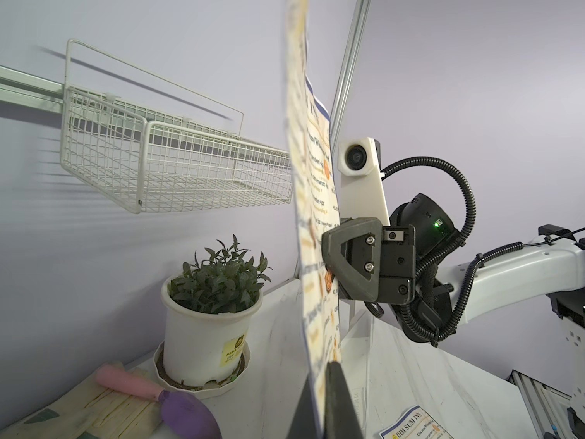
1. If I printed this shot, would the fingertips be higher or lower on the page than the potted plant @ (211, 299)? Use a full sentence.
In the shot, the fingertips appear lower than the potted plant @ (211, 299).
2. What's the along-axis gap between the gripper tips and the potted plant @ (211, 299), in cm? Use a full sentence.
Moving straight along its axis, the tool tip reaches the level of the potted plant @ (211, 299) after 26.9 centimeters.
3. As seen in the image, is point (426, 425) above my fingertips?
No.
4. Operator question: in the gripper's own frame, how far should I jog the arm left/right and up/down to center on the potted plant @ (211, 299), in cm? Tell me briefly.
Go 19.0 centimeters left and 20.0 centimeters down.
